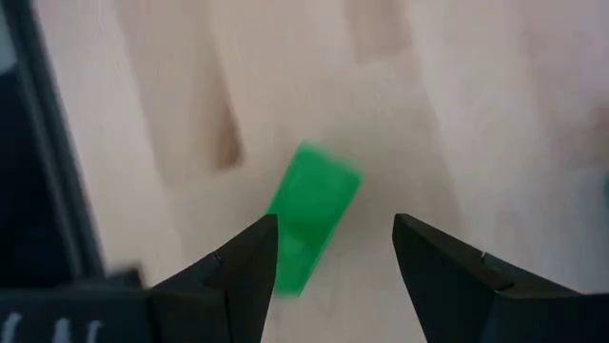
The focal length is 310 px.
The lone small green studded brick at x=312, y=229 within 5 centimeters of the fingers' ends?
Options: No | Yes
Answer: Yes
